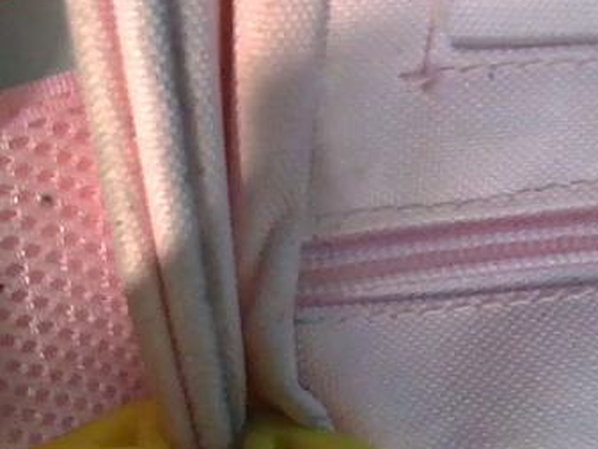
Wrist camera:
- distance from the surface at (543, 297) to the surface at (302, 109) (millimeters): 45
- range to the surface at (407, 63) (millimeters): 87
- nearer the camera, the surface at (543, 297) or the surface at (208, 364): surface at (208, 364)
- lens-to-surface at (96, 259) distance (millimeters): 82
